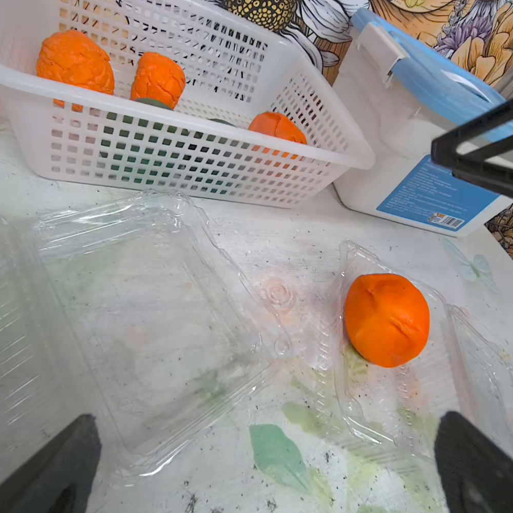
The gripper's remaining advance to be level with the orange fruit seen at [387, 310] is 17.6cm.
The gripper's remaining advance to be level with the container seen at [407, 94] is 34.4cm.
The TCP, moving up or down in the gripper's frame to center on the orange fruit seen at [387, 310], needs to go 9.6cm down.
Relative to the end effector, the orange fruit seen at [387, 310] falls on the right.
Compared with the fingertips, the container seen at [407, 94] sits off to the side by 14.9cm right.
